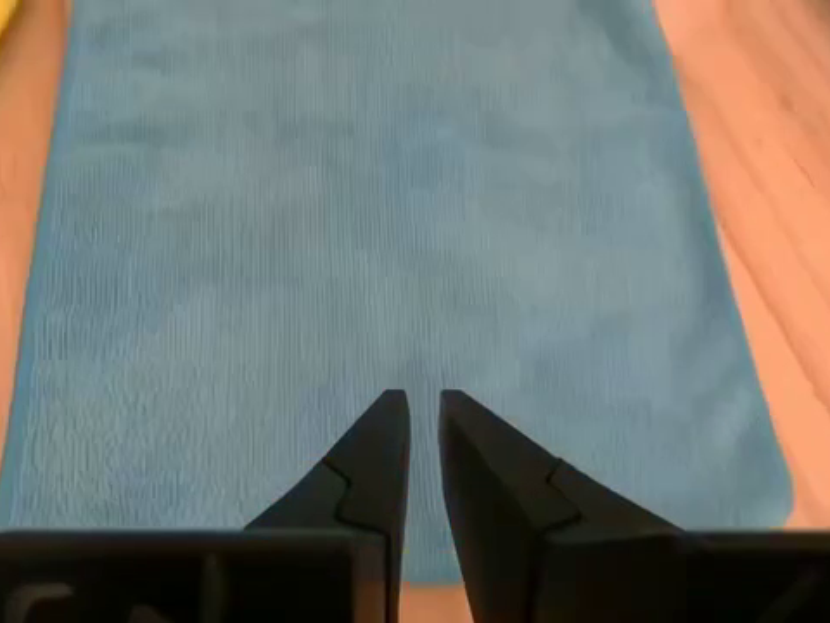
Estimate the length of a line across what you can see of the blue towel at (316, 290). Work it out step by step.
True span ≈ 29.5 cm
Opposite edges: (28, 290), (728, 290)
Span in the image = 728 − 28 = 700 px
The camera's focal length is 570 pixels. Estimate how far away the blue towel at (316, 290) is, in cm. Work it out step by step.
Distance = focal length × true span / span in the image = 570 × 29.5 / 700 = 24.0 cm
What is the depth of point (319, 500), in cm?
6.4
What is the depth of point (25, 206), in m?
0.240
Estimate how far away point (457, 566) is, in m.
0.203
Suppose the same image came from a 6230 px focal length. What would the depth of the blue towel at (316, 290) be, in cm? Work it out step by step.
Distance = focal length × true span / span in the image = 6230 × 29.5 / 700 = 262.6 cm
